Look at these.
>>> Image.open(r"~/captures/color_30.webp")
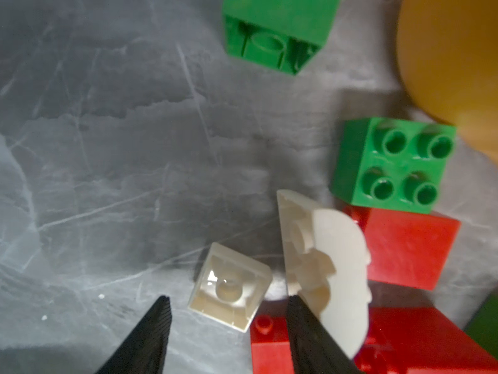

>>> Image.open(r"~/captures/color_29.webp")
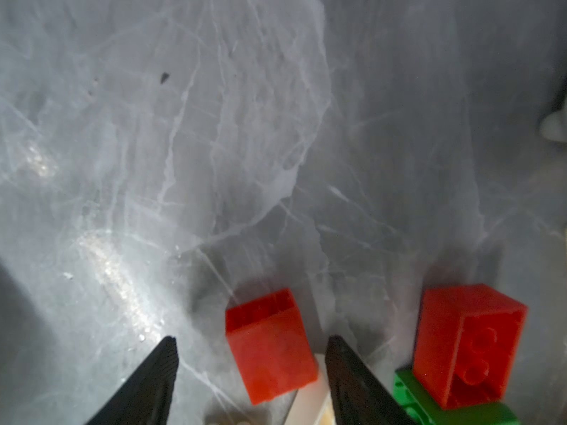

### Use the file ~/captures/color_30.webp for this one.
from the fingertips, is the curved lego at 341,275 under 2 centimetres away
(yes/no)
No

